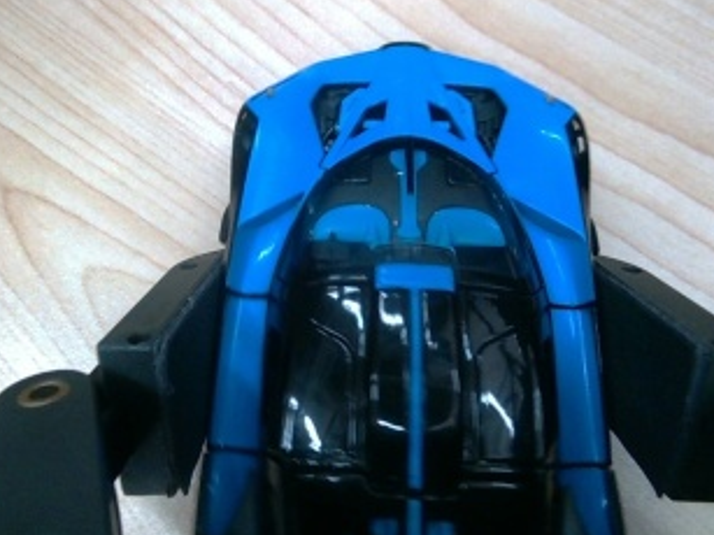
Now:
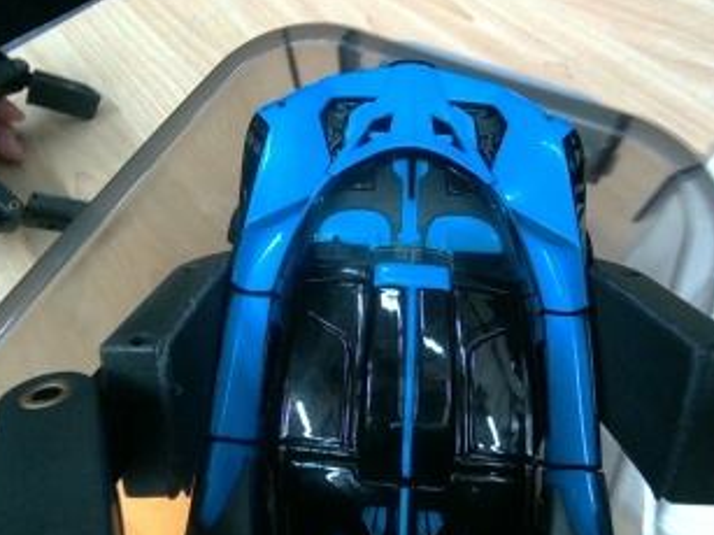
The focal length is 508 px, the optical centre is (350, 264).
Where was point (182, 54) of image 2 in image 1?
out of view
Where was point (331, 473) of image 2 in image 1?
moved
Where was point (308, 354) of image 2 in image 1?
moved
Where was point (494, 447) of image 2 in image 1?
moved
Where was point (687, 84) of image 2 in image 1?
out of view
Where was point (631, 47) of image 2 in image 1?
out of view
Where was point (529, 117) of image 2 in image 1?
moved
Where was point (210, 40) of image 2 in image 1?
out of view
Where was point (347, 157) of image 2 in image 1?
moved
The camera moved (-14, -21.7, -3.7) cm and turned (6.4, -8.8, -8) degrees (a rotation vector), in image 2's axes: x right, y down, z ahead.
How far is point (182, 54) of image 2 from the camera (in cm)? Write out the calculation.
In image 1: out of view, so can't triangulate
Estimated depth ≈ 36.9 cm
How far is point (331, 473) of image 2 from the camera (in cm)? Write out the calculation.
In image 1: it moved, so can't triangulate
Estimated depth ≈ 7.2 cm
